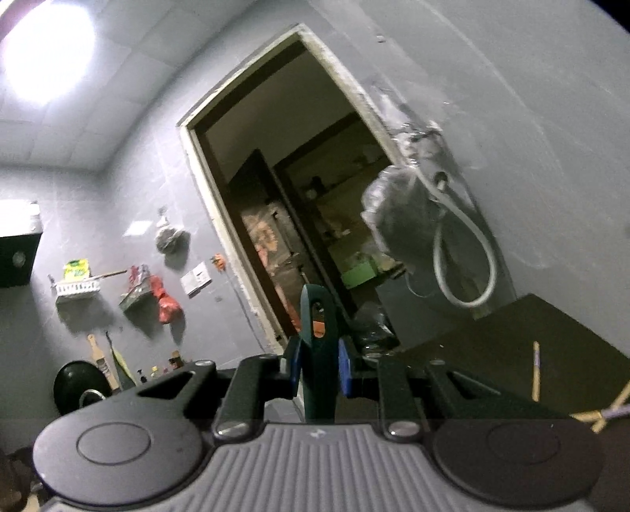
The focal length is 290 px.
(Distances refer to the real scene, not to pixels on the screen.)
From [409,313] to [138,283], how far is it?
4.286 feet

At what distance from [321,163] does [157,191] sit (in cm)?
140.7

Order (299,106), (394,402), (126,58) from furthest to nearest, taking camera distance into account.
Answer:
(299,106) → (126,58) → (394,402)

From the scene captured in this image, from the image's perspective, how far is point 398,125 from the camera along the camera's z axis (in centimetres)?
70.7

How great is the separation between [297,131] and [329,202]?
2.076 feet

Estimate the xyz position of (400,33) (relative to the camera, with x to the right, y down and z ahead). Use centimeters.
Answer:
(14.8, -44.1, 38.2)

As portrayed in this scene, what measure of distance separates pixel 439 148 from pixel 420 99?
167 mm

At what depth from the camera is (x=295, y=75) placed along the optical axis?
4.930 ft

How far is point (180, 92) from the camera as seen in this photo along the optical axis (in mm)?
1172

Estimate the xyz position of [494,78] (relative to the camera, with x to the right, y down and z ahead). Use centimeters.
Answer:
(19.7, -22.1, 22.7)

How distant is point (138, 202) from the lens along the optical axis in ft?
4.377

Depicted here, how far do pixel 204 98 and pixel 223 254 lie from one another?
0.769m

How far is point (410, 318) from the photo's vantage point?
123.9 centimetres

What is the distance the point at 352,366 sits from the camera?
0.099 m

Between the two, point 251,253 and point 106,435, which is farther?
point 251,253

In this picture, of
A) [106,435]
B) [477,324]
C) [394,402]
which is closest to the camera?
[106,435]

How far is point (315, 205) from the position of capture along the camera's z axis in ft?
7.580

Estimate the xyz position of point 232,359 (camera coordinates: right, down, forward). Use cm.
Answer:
(-37.7, 36.7, 118.8)

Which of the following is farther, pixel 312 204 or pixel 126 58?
pixel 312 204

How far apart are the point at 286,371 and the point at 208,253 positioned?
1176mm

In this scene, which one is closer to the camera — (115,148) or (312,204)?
(115,148)

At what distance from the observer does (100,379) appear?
3.228 ft

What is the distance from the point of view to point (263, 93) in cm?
154.1
